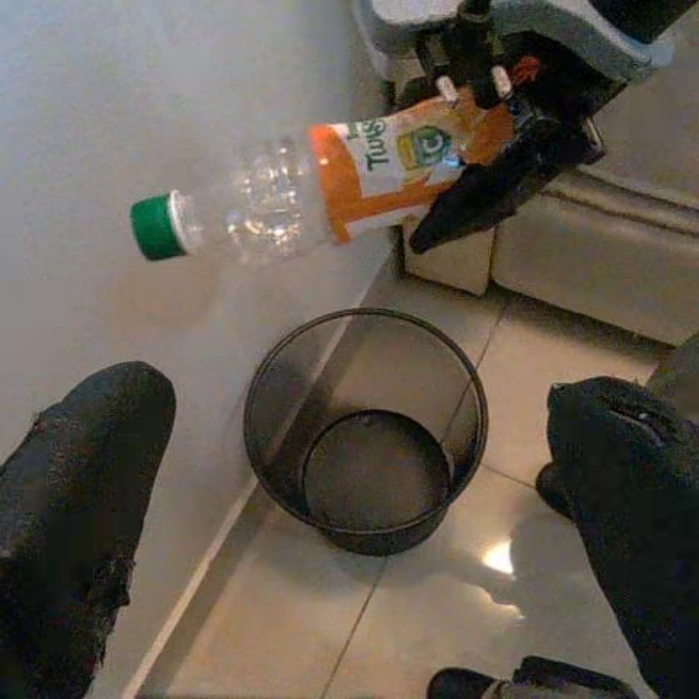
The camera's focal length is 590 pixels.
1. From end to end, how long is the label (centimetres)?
7.8 cm
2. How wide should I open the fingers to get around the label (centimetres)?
4.2 cm
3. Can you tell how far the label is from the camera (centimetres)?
25.1 cm
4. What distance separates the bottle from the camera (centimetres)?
25.6 cm
